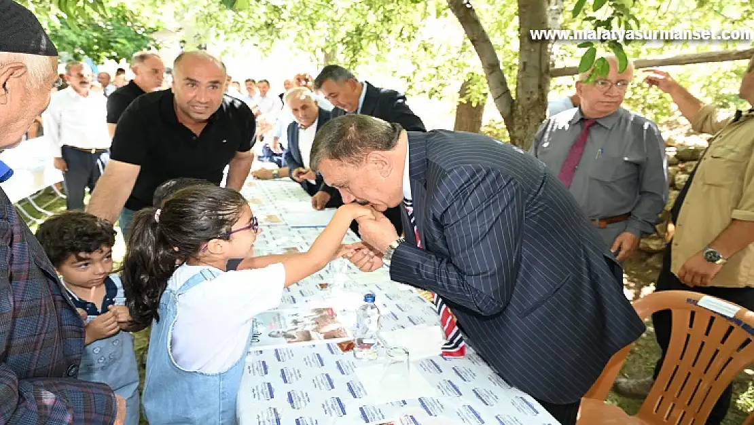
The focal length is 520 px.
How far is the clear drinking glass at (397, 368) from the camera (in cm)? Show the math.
Edge pixels: (395, 347), (395, 385)
Physical span ≈ 11.8 cm
Span in the image = 385 - 347 = 38 px
Distance from the camera = focal length * physical span / span in the image = 520 * 11.8 / 38 = 161.5 cm
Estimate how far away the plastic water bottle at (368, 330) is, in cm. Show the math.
Edge pixels: (370, 293), (364, 358)
Physical span ≈ 23.3 cm
Span in the image = sqrt((370 - 364)^2 + (358 - 293)^2) = 65 px
Distance from the camera = focal length * physical span / span in the image = 520 * 23.3 / 65 = 186.4 cm
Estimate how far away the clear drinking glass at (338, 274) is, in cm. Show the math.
Edge pixels: (338, 258), (337, 293)
Physical span ≈ 16.8 cm
Span in the image = sqrt((338 - 337)^2 + (293 - 258)^2) = 35 px
Distance from the camera = focal length * physical span / span in the image = 520 * 16.8 / 35 = 249.6 cm
